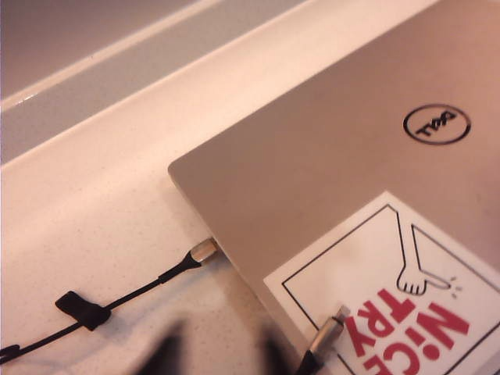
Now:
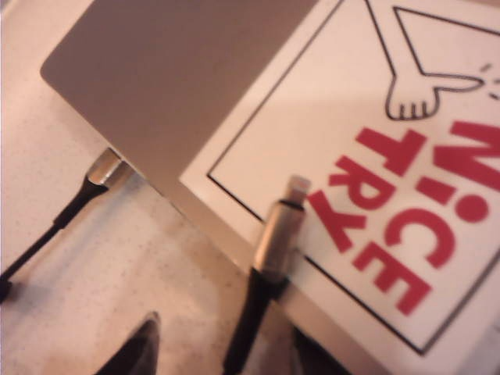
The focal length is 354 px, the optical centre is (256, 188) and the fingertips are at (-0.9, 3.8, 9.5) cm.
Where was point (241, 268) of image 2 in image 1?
[296, 349]
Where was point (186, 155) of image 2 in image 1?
[270, 265]
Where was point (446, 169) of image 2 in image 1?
[423, 327]
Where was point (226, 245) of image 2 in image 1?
[288, 332]
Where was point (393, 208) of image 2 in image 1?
[391, 339]
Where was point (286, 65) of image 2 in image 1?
[344, 233]
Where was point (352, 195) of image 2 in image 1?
[370, 325]
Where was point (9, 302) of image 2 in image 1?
[97, 324]
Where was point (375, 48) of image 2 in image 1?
[397, 244]
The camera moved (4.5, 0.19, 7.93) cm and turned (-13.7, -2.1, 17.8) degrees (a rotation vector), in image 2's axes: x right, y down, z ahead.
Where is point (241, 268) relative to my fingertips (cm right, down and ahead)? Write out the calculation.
In image 1: (296, 349)
Lens distortion: small
Without the rotation = (296, 349) rotated by (13.7, 2.1, -17.8) degrees = (338, 237)
Parallax in x = 338 - 241 = 97 px
Pixels from centre = 338 - 256 = 82 px
Depth = (focal length · move right - pixels from centre · move ahead) / parallax = (354 · 4.5 - 82 · 7.93) / 97 = (1593 - 650.26) / 97 = 942.74 / 97 = 9.7 cm
Right of the camera = (x - centre x) · depth / focal length = (241 - 256) · 9.7 / 354 = -0.4 cm
Down from the camera = (y - centre y) · depth / focal length = (268 - 188) · 9.7 / 354 = 2.2 cm
From the fingertips = (right, down, depth) - fingertips = (-0.4, 2.2, 9.7) - (-0.9, 3.8, 9.5) = (0.5, -1.6, 0.2) cm
Between the fingers? maybe
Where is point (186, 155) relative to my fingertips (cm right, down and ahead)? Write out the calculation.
In image 1: (270, 265)
Lens distortion: small
Without the rotation = (270, 265) rotated by (13.7, 2.1, -17.8) degrees = (292, 171)
Parallax in x = 292 - 186 = 106 px
Pixels from centre = 292 - 256 = 36 px
Depth = (focal length · move right - pixels from centre · move ahead) / parallax = (354 · 4.5 - 36 · 7.93) / 106 = (1593 - 285.48) / 106 = 1307.52 / 106 = 12.3 cm
Right of the camera = (x - centre x) · depth / focal length = (186 - 256) · 12.3 / 354 = -2.4 cm
Down from the camera = (y - centre y) · depth / focal length = (155 - 188) · 12.3 / 354 = -1.1 cm
From the fingertips = (right, down, depth) - fingertips = (-2.4, -1.1, 12.3) - (-0.9, 3.8, 9.5) = (-1.5, -4.9, 2.8) cm
Between the fingers? no
